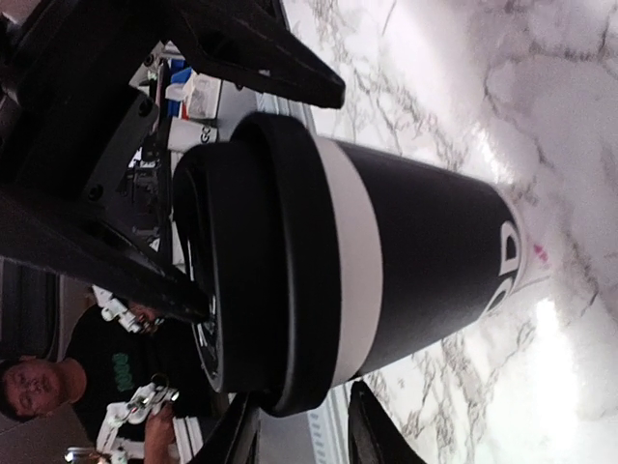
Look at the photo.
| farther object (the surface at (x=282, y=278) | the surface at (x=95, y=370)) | surface at (x=95, y=370) |
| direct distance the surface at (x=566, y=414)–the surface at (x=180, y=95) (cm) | 80.7 |
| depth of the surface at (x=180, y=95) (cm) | 68.7 |
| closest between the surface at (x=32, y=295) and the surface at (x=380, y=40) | surface at (x=380, y=40) |
